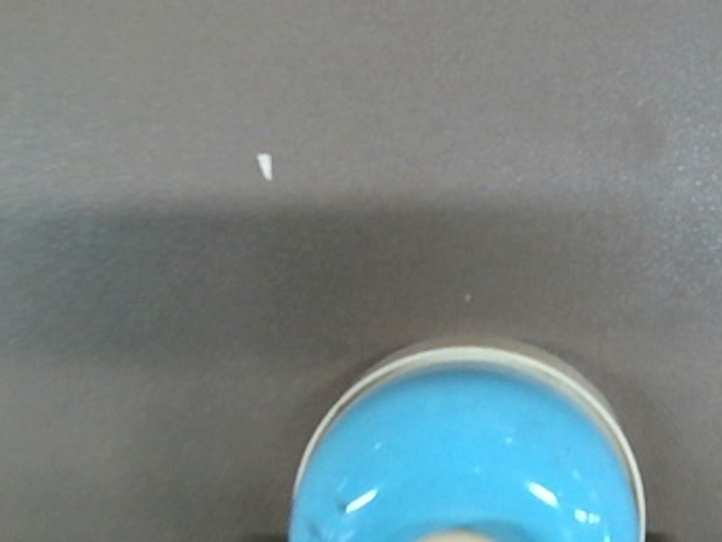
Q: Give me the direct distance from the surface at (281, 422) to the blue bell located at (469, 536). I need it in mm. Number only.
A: 58
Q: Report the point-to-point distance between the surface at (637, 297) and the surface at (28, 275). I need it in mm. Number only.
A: 118
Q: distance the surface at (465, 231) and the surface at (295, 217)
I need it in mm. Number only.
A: 32
